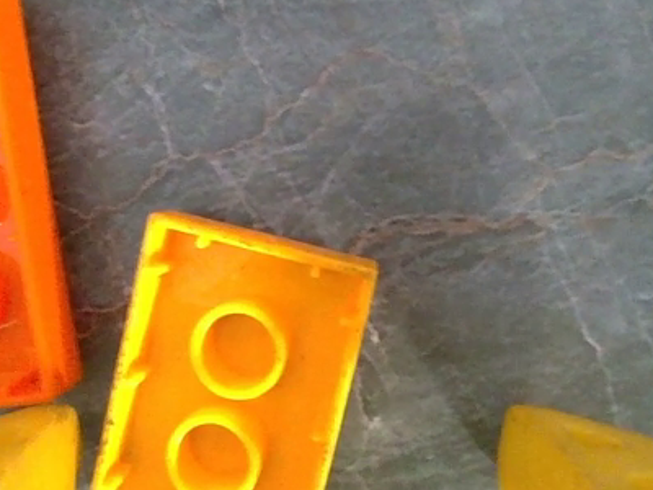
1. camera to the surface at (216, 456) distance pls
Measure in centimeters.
9.2
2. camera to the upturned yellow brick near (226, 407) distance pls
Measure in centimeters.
9.0
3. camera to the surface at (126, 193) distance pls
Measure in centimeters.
9.9
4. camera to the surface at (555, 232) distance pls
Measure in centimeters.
9.4
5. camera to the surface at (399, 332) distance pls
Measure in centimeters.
9.8
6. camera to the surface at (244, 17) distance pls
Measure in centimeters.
9.5
